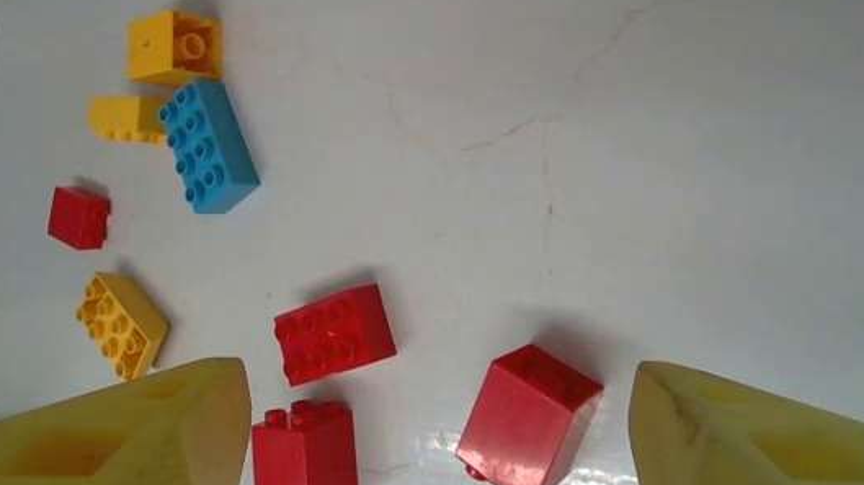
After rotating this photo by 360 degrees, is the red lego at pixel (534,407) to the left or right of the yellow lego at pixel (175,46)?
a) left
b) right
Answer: b
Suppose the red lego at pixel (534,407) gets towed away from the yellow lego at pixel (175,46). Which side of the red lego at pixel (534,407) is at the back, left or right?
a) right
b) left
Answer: b
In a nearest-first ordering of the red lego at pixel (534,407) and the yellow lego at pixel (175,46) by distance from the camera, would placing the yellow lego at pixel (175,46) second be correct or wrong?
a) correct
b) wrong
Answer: a
